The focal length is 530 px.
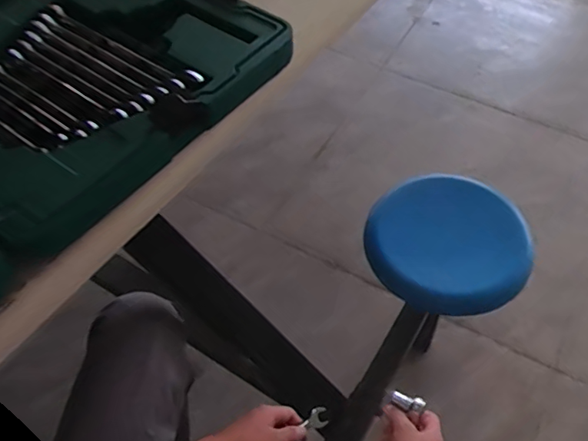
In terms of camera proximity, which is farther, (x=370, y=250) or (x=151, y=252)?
(x=370, y=250)

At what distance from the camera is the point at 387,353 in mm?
873

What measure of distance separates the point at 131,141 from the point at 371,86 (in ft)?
4.109

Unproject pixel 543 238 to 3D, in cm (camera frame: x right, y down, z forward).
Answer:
(66.6, 4.8, 137.6)

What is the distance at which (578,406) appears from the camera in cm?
111.3

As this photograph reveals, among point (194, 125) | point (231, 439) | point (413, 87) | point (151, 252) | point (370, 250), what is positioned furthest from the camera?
point (413, 87)

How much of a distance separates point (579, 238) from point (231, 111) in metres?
1.162

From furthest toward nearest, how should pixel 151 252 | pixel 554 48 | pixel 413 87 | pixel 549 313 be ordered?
pixel 554 48
pixel 413 87
pixel 549 313
pixel 151 252

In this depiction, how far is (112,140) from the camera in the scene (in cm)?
52.0

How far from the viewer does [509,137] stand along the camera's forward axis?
1.630 metres

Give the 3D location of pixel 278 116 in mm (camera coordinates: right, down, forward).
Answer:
(-45, -309, 1573)

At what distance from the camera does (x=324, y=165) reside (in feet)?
5.250

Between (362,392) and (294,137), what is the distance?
3.071 feet

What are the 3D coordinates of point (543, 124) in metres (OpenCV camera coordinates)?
(0.797, -0.309, 1.647)

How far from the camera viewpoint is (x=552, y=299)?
50.37 inches

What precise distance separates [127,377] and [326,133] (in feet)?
3.535

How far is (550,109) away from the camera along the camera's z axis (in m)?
1.682

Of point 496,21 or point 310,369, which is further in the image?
point 496,21

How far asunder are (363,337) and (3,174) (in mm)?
939

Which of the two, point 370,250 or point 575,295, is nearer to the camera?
point 370,250

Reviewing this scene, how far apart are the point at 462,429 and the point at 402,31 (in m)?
1.400

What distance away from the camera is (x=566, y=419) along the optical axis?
3.597 ft

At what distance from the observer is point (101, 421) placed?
65.7cm
